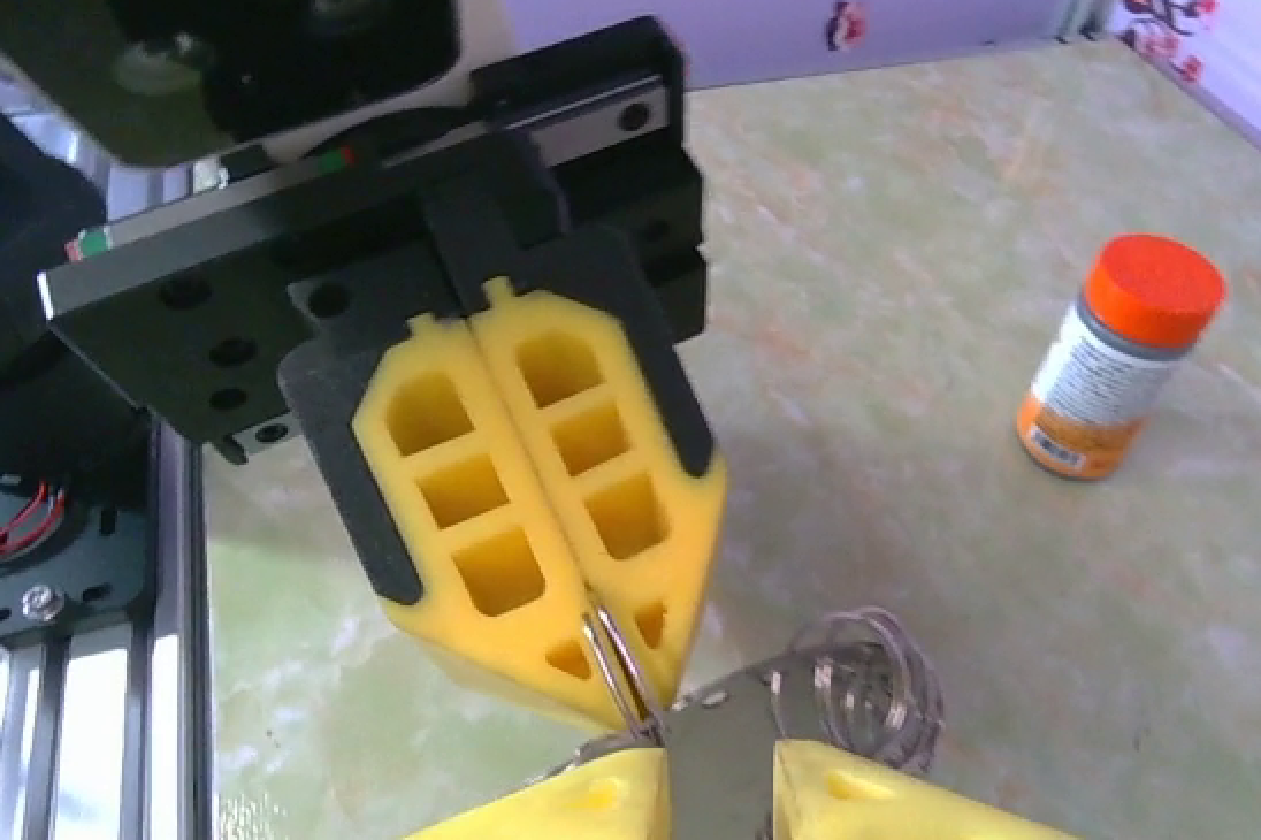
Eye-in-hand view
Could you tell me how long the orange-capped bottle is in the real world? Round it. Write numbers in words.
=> eleven centimetres
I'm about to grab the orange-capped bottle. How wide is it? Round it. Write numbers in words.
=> five centimetres
